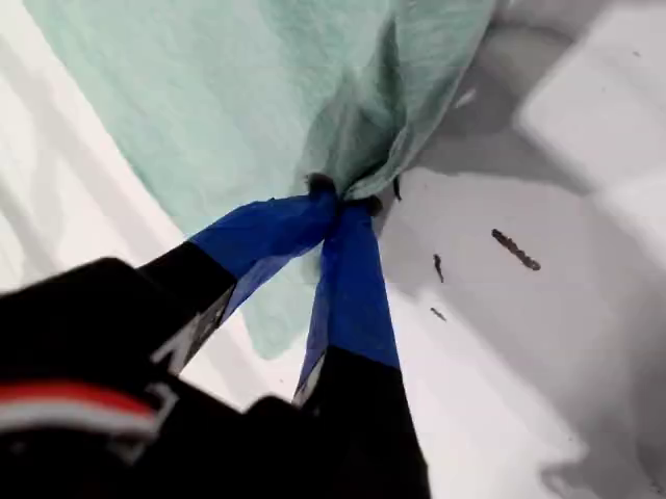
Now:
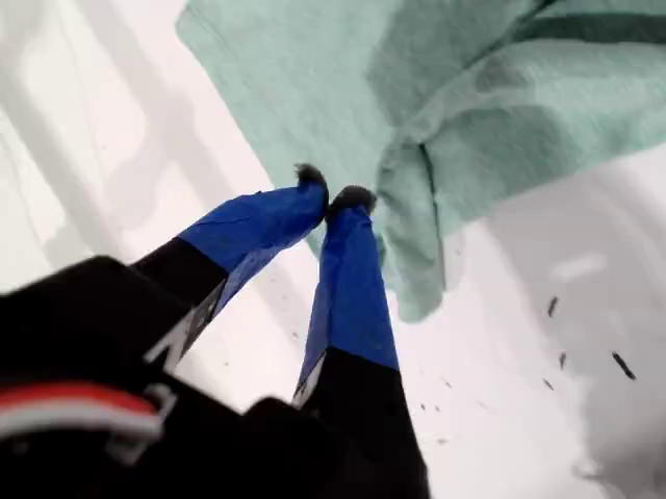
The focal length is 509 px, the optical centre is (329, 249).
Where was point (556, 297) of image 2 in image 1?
[439, 250]
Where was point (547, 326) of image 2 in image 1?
[443, 297]
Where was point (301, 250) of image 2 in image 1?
hidden
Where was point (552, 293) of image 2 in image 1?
[433, 245]
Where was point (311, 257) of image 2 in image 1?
hidden
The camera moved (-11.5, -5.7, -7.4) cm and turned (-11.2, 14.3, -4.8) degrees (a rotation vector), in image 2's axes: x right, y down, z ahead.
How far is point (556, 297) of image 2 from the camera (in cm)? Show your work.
Same point in image 1: (439, 250)
Lens distortion: small
Corrected for the turn = (439, 250) rotated by (11.2, -14.3, 4.8) degrees = (315, 154)
Shift in x = 315 - 556 = -241 px
Pixels from centre = 315 - 329 = -14 px
Depth = (focal length * move right - pixels from centre * move ahead) / shift = (509 * (-11.5) - (-14) * (-7.4)) / (-241) = (-5853.5 - 103.6) / (-241) = -5957.1 / (-241) = 24.7 cm
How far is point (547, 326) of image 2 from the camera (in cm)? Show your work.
Same point in image 1: (443, 297)
Lens distortion: small
Corrected for the turn = (443, 297) rotated by (11.2, -14.3, 4.8) degrees = (314, 201)
Shift in x = 314 - 547 = -233 px
Pixels from centre = 314 - 329 = -15 px
Depth = (focal length * move right - pixels from centre * move ahead) / shift = (509 * (-11.5) - (-15) * (-7.4)) / (-233) = (-5853.5 - 111) / (-233) = -5964.5 / (-233) = 25.6 cm
